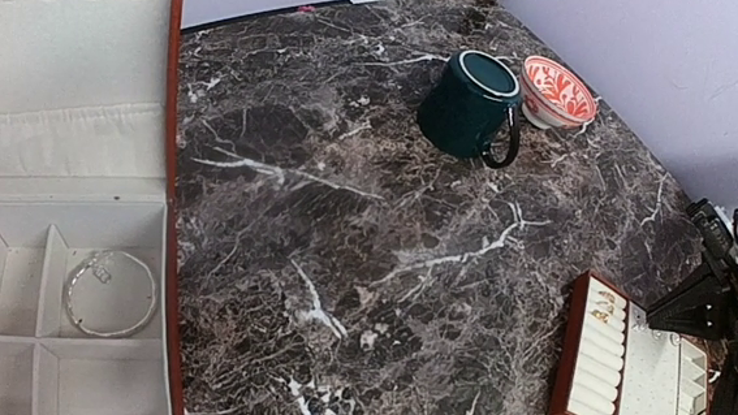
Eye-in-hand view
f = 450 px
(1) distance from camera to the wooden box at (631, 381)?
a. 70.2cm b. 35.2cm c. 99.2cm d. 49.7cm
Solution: b. 35.2cm
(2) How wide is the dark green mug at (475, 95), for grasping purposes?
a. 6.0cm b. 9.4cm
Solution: b. 9.4cm
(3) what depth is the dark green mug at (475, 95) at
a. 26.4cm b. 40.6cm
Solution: b. 40.6cm
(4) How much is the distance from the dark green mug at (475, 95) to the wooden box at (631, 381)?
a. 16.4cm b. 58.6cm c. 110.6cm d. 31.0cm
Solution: d. 31.0cm
